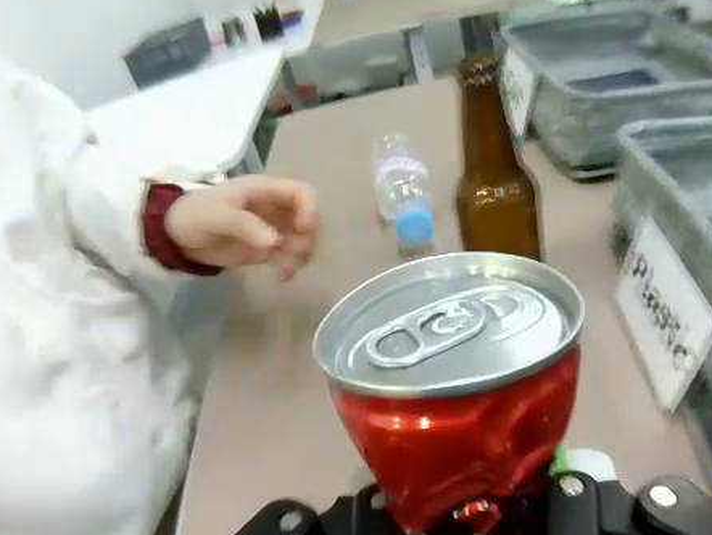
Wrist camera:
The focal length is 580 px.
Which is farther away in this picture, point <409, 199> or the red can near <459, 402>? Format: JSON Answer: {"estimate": "point <409, 199>"}
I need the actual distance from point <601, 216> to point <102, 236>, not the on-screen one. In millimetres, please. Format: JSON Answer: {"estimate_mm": 412}
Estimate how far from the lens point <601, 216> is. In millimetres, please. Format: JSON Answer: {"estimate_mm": 476}
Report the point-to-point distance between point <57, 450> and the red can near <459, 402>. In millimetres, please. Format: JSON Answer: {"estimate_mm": 332}
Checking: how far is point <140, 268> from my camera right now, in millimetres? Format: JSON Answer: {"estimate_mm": 427}
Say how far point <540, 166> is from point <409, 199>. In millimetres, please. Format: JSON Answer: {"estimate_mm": 160}
